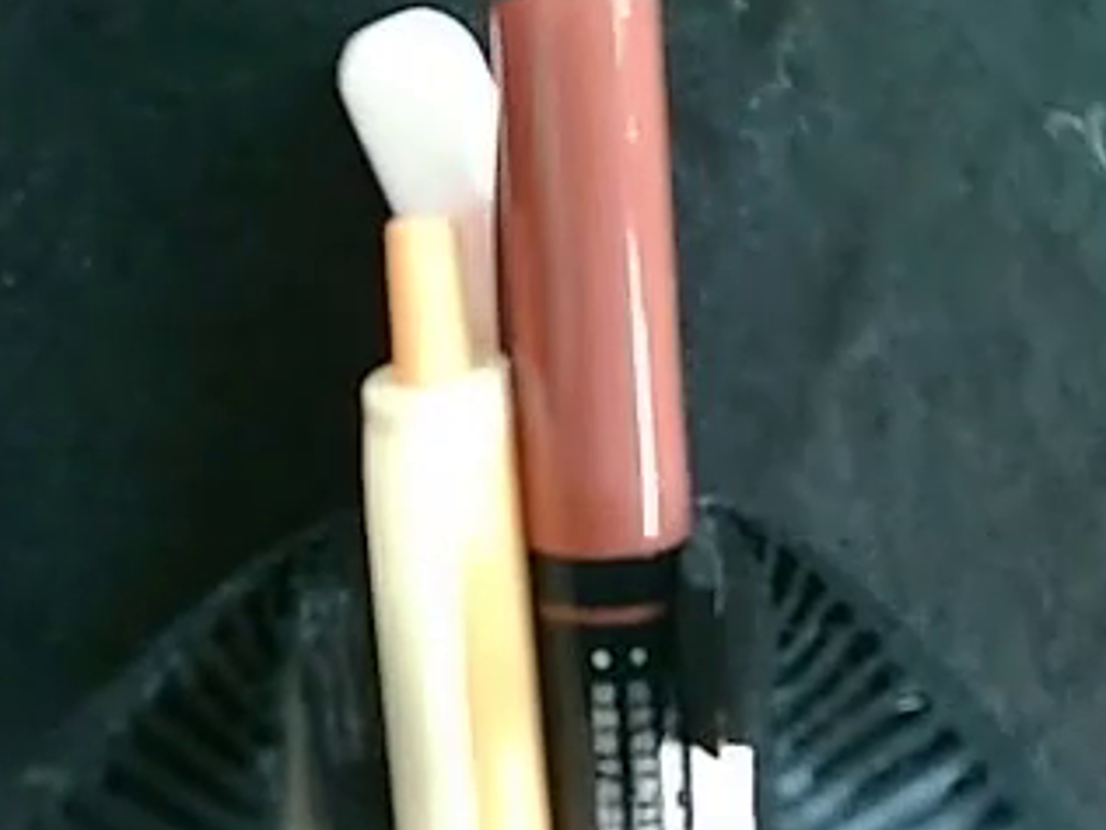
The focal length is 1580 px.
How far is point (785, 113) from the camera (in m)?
0.167
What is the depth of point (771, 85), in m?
0.167
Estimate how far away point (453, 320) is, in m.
0.111
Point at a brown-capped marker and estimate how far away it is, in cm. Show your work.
Pixel: (589, 278)
Opposite edges: (529, 559), (676, 550)
Apparent size = √((676 - 529)² + (559 - 550)²) = 147 px
Actual size ≈ 1.0 cm
Depth = focal length · actual size / apparent size = 1580 · 1.0 / 147 = 10.7 cm
